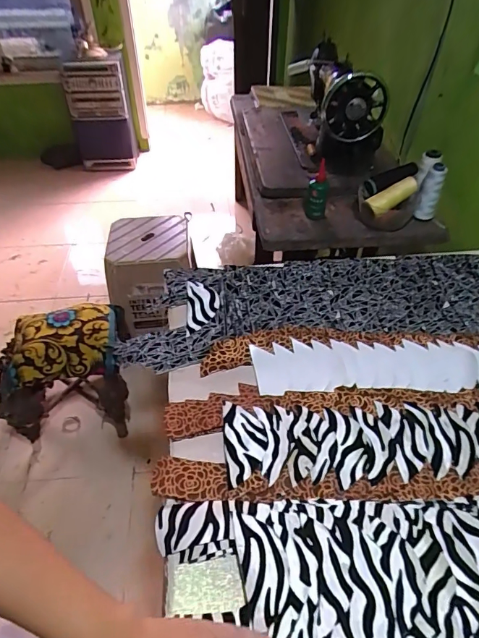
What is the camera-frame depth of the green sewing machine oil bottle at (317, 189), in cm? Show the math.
Opposite edges: (322, 158), (313, 220)
Actual size across the view ≈ 13.1 cm
Apparent size = √((322 − 313)² + (220 − 158)²) = 63 px
Focal length ≈ 420 px
Depth = focal length × actual size / apparent size = 420 × 13.1 / 63 = 87.3 cm
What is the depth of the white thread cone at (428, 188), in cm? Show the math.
Opposite edges: (439, 162), (422, 221)
Actual size across the view ≈ 12.5 cm
Apparent size = √((439 − 422)² + (221 − 162)²) = 61 px
Depth = focal length × actual size / apparent size = 420 × 12.5 / 61 = 86.1 cm
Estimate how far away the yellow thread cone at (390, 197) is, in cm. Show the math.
Opposite edges: (369, 210), (417, 184)
Actual size across the view ≈ 11.1 cm
Apparent size = √((417 − 369)² + (210 − 184)²) = 55 px
Depth = focal length × actual size / apparent size = 420 × 11.1 / 55 = 84.8 cm
